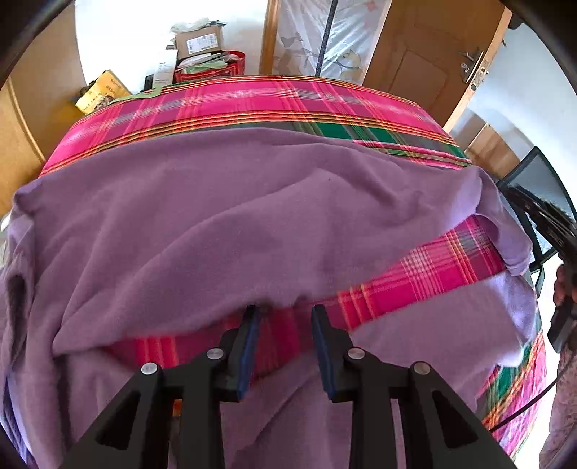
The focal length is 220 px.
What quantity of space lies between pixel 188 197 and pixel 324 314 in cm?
12.4

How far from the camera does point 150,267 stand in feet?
0.343

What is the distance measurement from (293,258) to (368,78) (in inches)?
71.00

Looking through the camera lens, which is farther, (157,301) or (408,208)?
(408,208)

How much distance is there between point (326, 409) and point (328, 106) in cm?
34.5

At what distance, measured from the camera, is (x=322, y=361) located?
0.082 meters

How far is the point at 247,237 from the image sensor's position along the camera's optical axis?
0.118 metres

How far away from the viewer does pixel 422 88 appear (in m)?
0.665

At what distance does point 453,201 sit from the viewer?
0.532 ft

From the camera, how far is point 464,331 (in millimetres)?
140

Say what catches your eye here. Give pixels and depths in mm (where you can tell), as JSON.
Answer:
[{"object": "purple fleece garment", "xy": [224, 216], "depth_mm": 117}, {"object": "yellow box", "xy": [103, 90]}, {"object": "red container", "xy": [212, 69]}]

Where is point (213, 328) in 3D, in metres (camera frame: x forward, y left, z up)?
(0.124, 0.044, -0.046)

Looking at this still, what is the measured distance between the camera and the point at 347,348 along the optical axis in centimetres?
8.3

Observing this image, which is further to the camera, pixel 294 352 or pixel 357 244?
pixel 357 244

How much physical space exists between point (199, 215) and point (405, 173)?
194 millimetres

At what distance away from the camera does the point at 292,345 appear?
126 mm

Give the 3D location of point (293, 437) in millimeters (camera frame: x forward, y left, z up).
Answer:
(92, -4, -103)

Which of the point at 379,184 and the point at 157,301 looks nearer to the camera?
the point at 157,301
